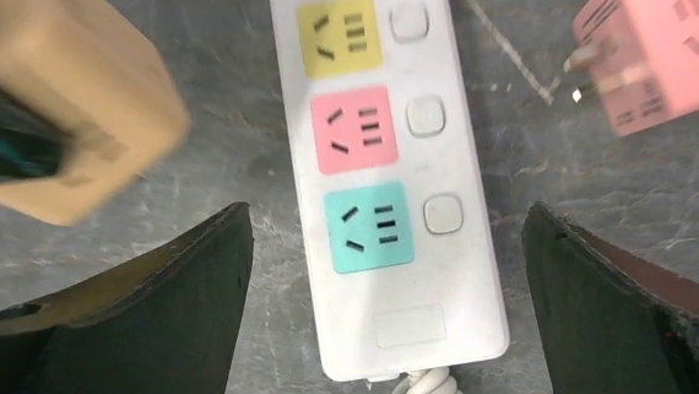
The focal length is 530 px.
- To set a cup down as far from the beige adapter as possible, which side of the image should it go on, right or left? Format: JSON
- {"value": "right"}
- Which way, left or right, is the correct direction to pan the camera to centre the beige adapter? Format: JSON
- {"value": "left"}
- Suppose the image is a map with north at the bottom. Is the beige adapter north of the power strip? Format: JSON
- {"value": "no"}
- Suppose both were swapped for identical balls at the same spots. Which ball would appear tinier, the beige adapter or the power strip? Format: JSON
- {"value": "the power strip"}
